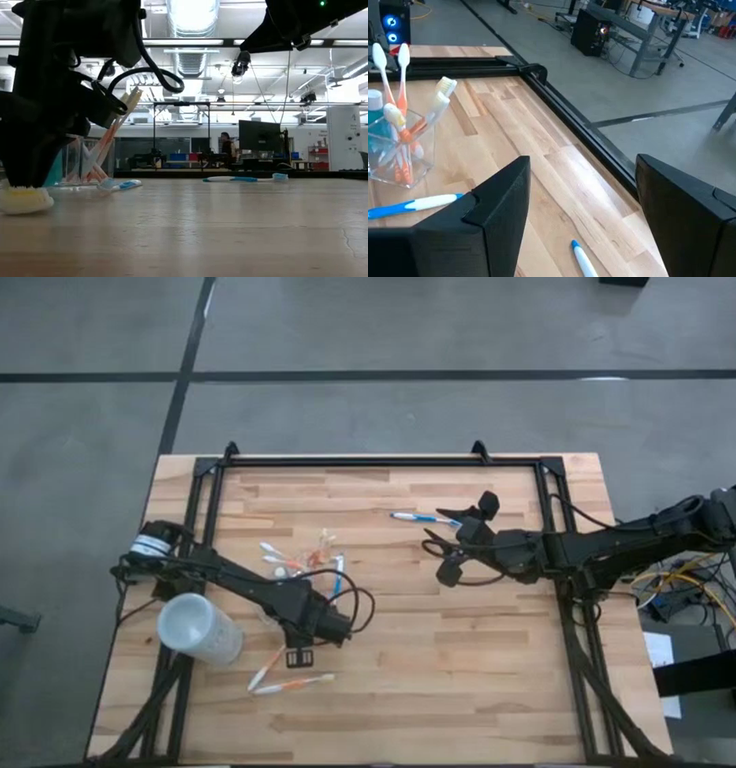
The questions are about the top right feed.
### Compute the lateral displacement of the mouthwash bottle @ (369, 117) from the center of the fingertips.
257 millimeters to the left or so.

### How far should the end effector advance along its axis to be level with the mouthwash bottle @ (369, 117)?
230 millimeters ahead.

